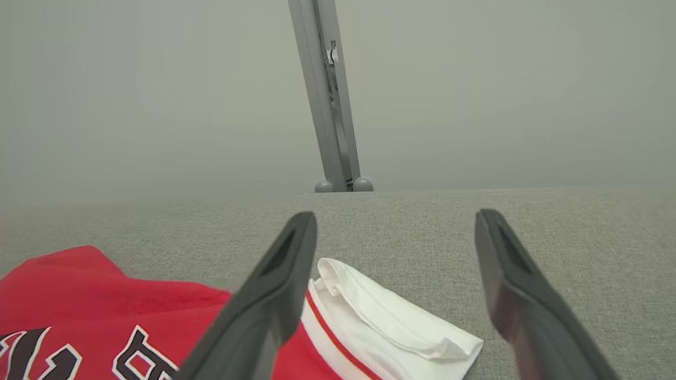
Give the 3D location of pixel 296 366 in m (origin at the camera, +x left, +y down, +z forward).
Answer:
(0.024, 0.104, 0.237)

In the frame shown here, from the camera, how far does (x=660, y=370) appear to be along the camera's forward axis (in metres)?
0.209

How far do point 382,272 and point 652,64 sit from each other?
566mm

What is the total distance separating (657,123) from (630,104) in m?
0.059

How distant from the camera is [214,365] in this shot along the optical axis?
66mm

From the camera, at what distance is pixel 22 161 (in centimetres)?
99.3

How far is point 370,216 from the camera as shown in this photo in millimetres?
418

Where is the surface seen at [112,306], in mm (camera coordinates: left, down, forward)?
(151, 78, 285)

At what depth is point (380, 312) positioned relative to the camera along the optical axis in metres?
0.263

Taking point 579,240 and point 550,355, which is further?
point 579,240

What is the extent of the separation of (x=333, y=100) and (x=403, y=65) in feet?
0.481

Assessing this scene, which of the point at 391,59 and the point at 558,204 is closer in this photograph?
the point at 558,204

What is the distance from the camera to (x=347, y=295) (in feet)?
0.894

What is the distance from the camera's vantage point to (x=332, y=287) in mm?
279

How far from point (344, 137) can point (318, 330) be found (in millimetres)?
543

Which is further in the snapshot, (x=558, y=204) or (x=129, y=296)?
(x=558, y=204)

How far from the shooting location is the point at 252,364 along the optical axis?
70 millimetres

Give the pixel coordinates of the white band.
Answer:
(391, 325)
